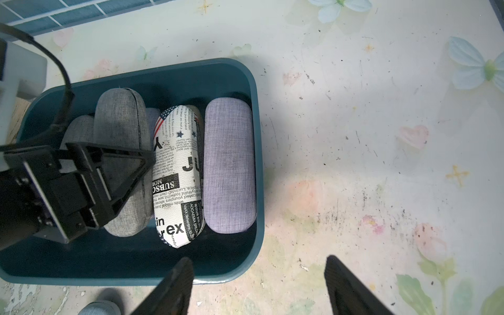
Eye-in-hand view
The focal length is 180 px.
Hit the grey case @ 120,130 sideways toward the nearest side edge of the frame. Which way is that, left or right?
left
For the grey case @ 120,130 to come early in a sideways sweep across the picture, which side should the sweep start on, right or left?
left
